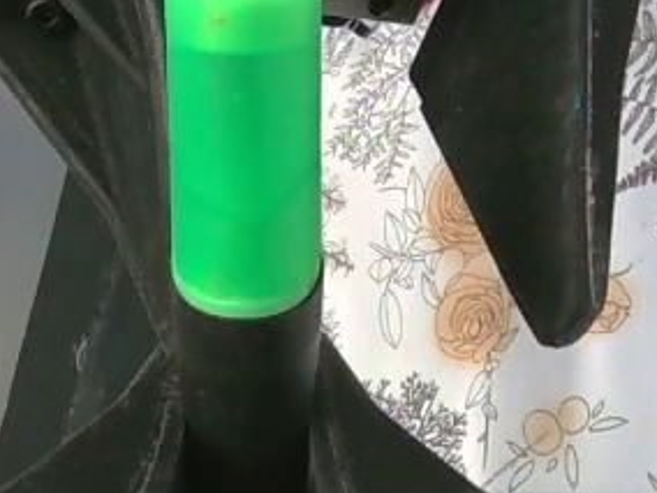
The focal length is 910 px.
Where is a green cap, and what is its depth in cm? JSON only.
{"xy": [241, 8], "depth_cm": 7.9}
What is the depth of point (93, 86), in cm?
15.6
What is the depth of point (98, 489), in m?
0.08
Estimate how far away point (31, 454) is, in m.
0.41
